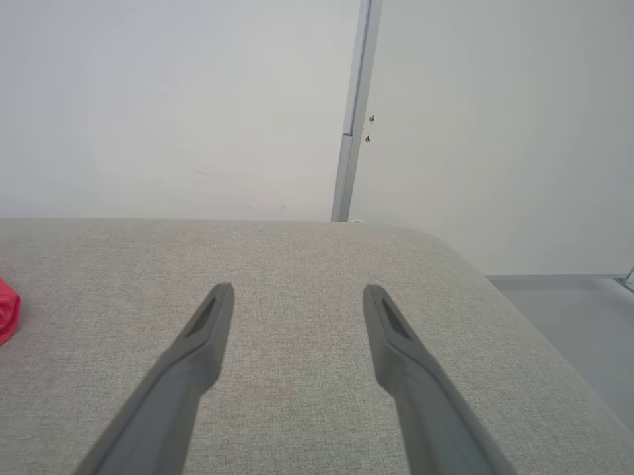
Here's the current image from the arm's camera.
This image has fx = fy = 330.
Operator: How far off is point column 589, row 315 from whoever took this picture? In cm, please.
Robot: About 98.7 centimeters
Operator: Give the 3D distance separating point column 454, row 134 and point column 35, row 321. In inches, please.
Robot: About 30.9 inches
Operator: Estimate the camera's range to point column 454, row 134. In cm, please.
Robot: About 74.4 centimeters
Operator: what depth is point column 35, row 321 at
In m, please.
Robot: About 0.243 meters
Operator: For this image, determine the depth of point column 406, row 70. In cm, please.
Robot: About 65.4 centimeters
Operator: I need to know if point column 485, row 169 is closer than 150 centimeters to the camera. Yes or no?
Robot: Yes
